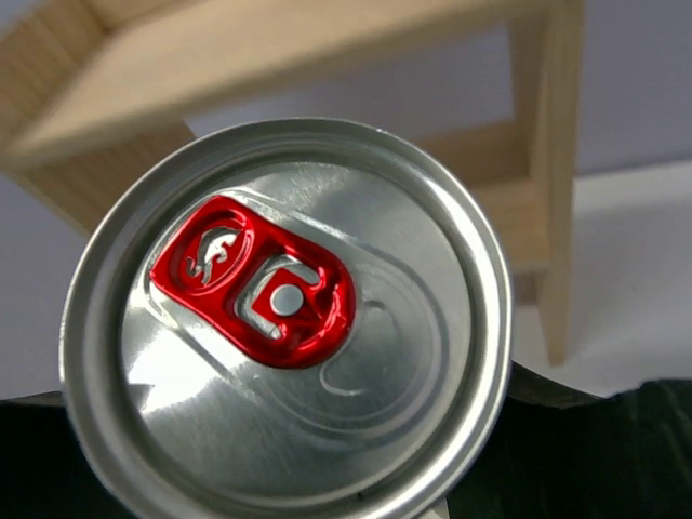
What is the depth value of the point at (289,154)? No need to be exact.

0.09m

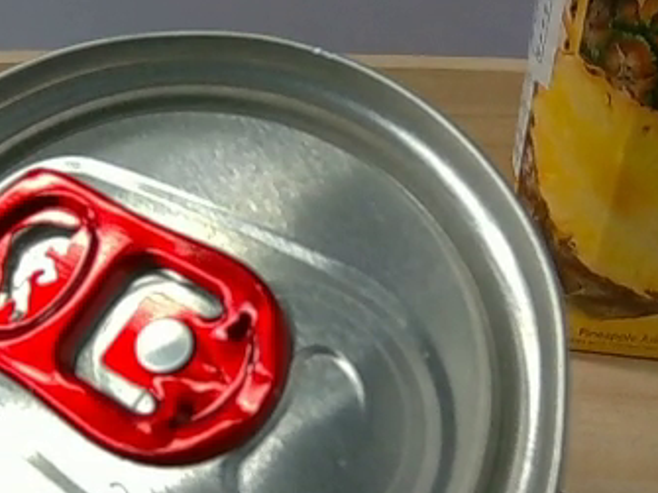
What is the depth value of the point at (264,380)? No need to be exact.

0.07m

